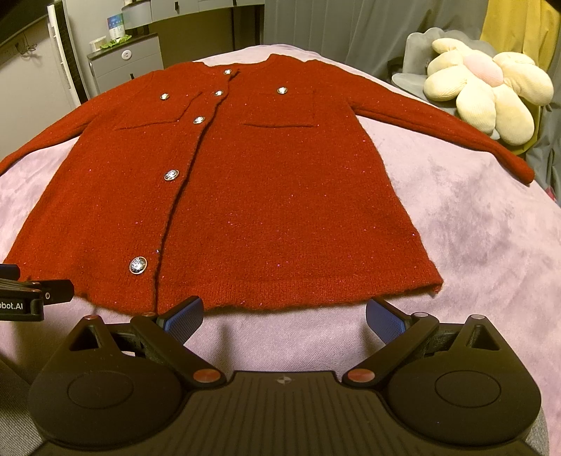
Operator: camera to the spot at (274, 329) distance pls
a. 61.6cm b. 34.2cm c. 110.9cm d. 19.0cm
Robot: d
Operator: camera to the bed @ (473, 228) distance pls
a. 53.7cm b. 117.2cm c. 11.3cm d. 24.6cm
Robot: d
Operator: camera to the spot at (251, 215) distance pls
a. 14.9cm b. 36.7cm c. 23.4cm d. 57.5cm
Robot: c
